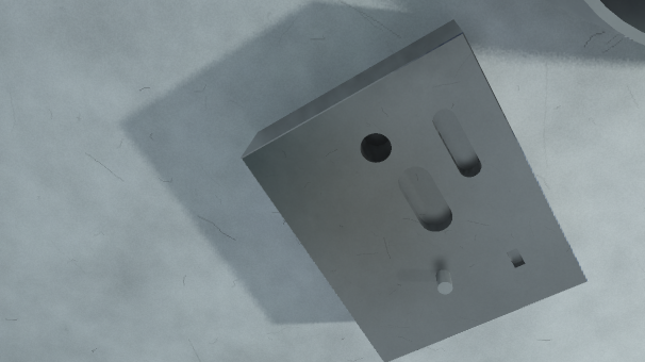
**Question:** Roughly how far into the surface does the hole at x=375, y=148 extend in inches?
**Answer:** 0.8 inches

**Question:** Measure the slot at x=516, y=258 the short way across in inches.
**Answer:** 0.2 inches

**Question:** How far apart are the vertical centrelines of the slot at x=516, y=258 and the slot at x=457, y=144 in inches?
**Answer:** 2.5 inches

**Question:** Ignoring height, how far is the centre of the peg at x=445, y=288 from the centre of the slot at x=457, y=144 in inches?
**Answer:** 2.6 inches

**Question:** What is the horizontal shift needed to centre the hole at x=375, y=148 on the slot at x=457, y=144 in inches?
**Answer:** 1.4 inches

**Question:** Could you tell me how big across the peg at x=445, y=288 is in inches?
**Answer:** 0.3 inches

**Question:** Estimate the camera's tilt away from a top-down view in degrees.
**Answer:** 25°

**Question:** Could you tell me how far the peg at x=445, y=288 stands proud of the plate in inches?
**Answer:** 0.4 inches

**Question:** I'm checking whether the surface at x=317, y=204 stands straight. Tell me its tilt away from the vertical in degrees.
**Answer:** 90°

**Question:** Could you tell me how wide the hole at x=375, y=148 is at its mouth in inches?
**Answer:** 0.5 inches

